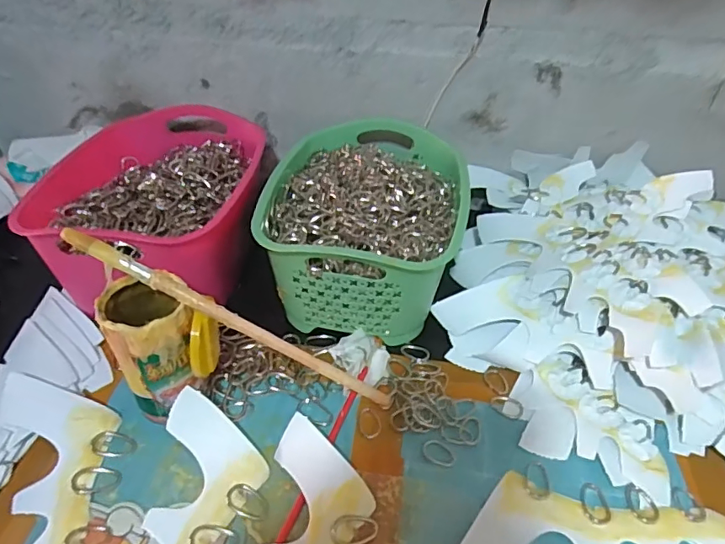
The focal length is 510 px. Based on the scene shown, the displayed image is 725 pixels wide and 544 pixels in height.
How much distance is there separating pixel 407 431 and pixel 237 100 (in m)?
0.46

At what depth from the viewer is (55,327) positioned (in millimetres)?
507

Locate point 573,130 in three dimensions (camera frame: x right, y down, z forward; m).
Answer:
(0.258, -0.174, 0.617)

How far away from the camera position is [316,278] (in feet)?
1.51

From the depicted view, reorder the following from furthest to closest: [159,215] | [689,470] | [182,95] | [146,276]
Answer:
[182,95] → [159,215] → [689,470] → [146,276]

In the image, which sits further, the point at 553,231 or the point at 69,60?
the point at 69,60

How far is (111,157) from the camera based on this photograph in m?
0.59

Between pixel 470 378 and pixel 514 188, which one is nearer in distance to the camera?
pixel 470 378

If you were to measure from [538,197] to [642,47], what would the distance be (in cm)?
19.4

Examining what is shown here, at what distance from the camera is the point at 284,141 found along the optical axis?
27.08 inches

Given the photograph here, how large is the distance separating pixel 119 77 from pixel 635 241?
2.060ft

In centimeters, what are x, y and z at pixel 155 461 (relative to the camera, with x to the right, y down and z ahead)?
(-16.9, 15.5, 41.7)

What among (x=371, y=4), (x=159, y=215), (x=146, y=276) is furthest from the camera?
(x=371, y=4)

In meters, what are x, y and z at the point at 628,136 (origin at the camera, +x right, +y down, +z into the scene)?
(0.324, -0.165, 0.612)

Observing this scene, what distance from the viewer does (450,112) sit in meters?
0.63

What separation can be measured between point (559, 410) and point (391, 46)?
433mm

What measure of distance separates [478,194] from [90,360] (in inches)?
17.89

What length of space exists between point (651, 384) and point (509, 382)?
120mm

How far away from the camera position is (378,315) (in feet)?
1.57

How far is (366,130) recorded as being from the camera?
0.63 metres

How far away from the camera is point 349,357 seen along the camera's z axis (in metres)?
0.45

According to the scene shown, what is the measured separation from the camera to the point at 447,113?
2.062ft

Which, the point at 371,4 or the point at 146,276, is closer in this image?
the point at 146,276
